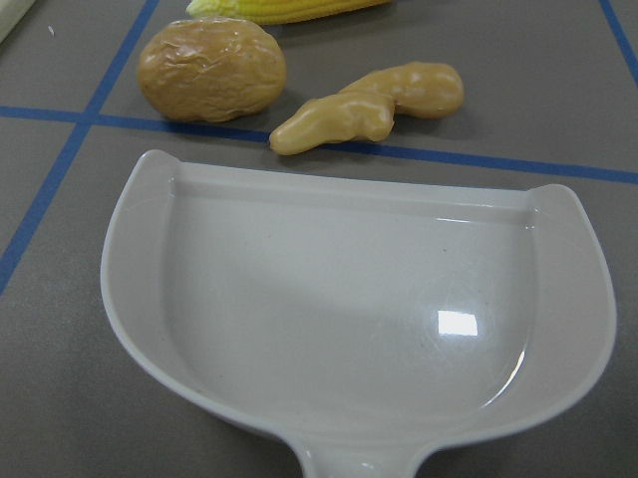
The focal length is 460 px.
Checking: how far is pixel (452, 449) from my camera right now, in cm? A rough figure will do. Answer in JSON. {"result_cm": 20}
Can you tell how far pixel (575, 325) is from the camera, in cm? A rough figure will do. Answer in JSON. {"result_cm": 22}
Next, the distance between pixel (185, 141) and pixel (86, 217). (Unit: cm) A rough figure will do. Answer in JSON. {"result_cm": 8}
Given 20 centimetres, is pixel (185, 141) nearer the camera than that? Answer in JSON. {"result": false}
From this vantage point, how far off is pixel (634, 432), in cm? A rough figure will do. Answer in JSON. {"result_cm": 21}
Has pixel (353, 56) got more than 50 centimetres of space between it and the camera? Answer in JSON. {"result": false}
